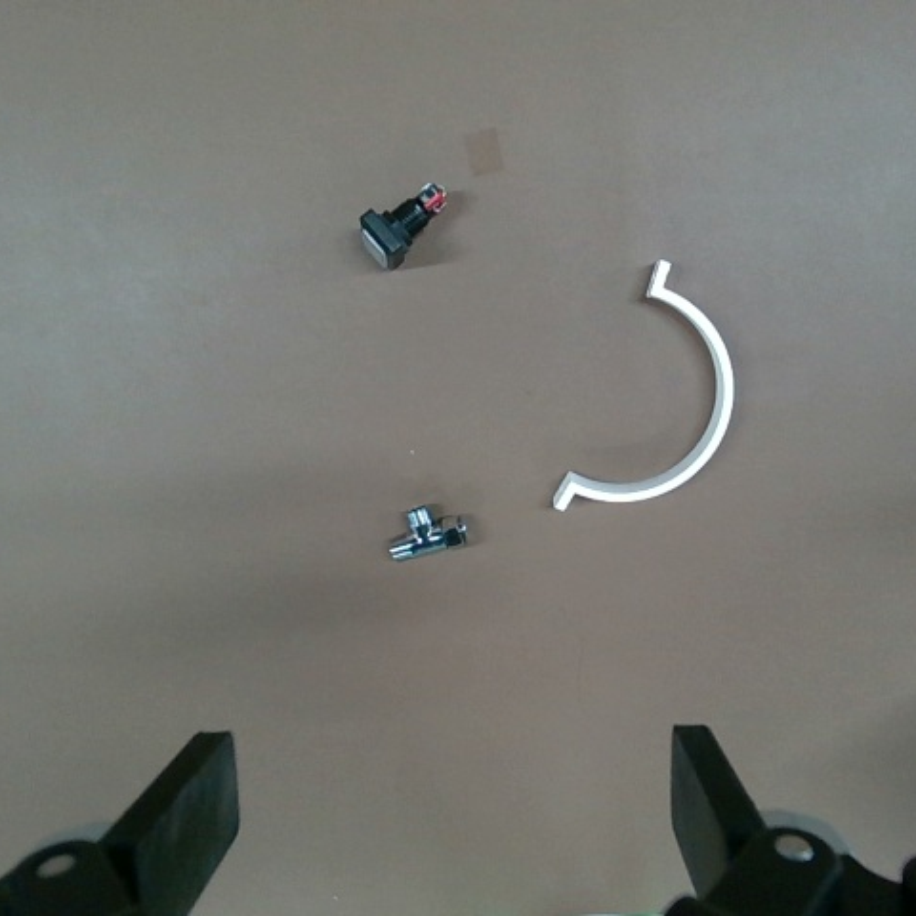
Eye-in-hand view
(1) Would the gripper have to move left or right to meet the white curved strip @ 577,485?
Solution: right
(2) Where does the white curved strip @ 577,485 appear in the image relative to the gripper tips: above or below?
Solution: above
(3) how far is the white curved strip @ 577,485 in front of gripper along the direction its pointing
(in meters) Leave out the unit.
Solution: 0.389
